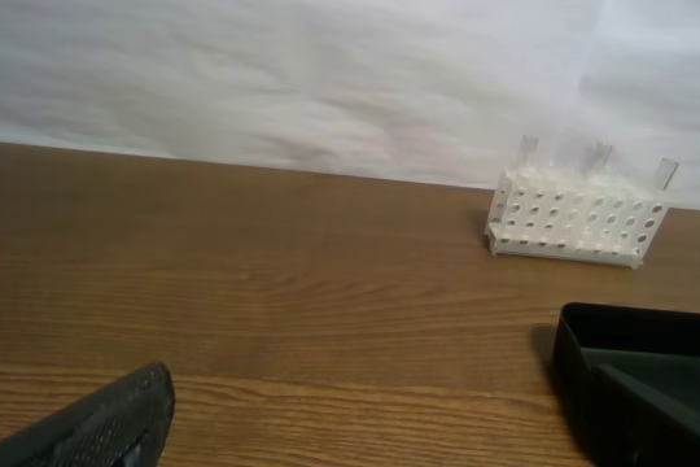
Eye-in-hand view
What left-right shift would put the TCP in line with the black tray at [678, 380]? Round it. 24 centimetres to the right.
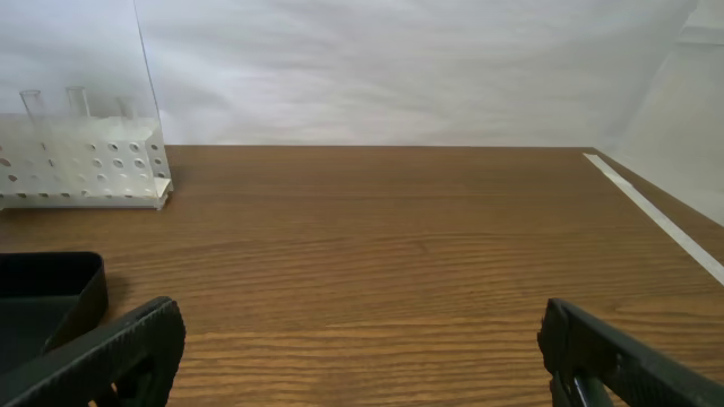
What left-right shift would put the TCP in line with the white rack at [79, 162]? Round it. 32 centimetres to the left.
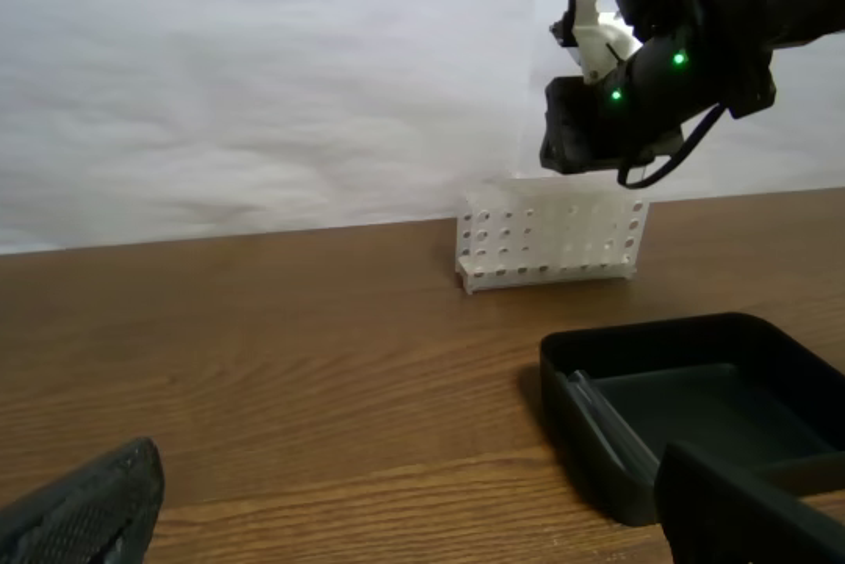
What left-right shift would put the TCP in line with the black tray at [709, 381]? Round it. 22 centimetres to the right.
